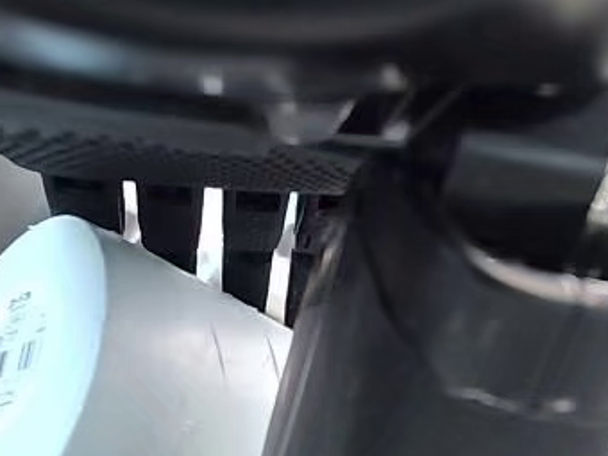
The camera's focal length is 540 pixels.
[request] In this picture, how far from the camera is the spot at <281, 156>?
A: 7.8 cm
B: 12.0 cm
[reply] A
[request] How far into the scene is the spot at <147, 413>, counting from the camera?
A: 4.9 cm
B: 8.1 cm
[reply] B
[request] What's the distance to the spot at <54, 274> from the camera position?
A: 17.7 cm
B: 9.6 cm
[reply] B
[request] In terms of distance from the camera, does the spot at <183, 219> exceed the spot at <84, 140>?
A: No
B: Yes
[reply] B
